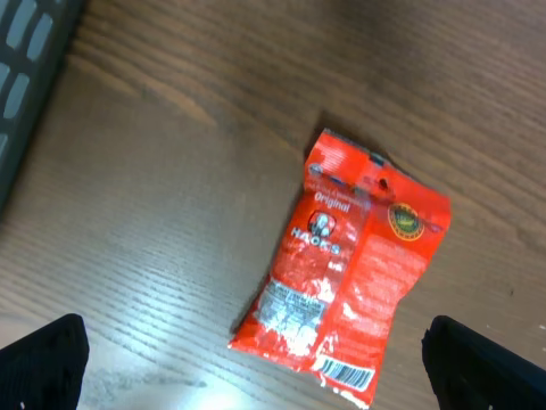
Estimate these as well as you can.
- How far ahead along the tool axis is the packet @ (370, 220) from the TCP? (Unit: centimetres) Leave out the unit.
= 14.5
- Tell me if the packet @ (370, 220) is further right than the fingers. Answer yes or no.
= yes
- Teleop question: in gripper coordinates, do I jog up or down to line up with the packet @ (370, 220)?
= down
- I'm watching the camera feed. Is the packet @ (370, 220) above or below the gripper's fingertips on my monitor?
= above
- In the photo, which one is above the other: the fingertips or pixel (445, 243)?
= pixel (445, 243)
